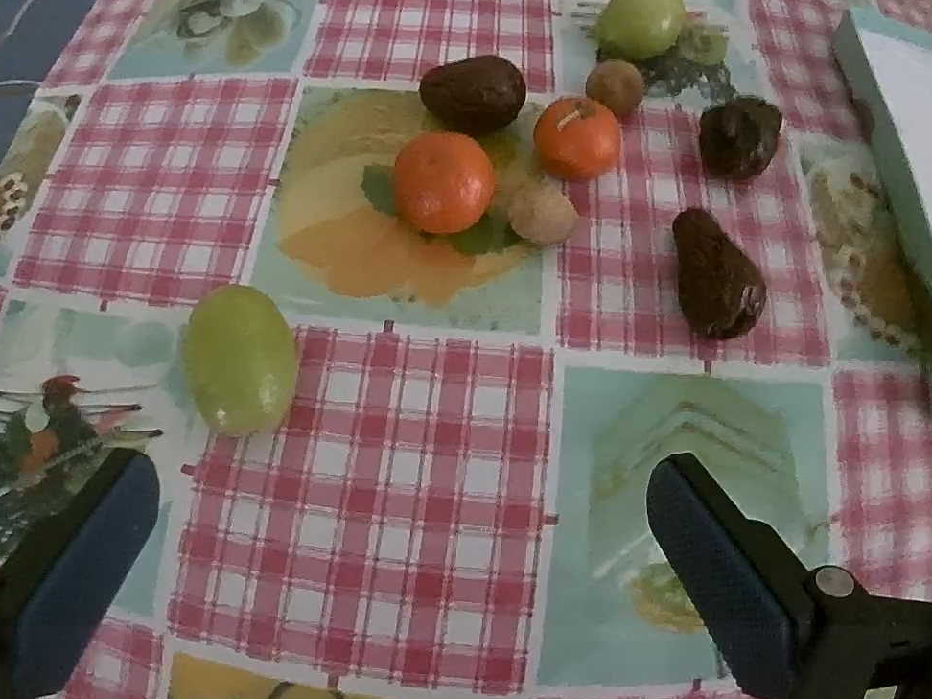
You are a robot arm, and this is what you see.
Input: If this photo were mirrored left-to-right, would the green fruit @ (235, 352) then appear to the left of the orange @ (443, 174)? Answer in JSON.
Output: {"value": "no"}
Input: If I put my fingers on the right side of the green fruit @ (235, 352), from the camera's view, are they between the green fruit @ (235, 352) and the orange @ (443, 174)? Answer in JSON.
Output: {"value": "yes"}
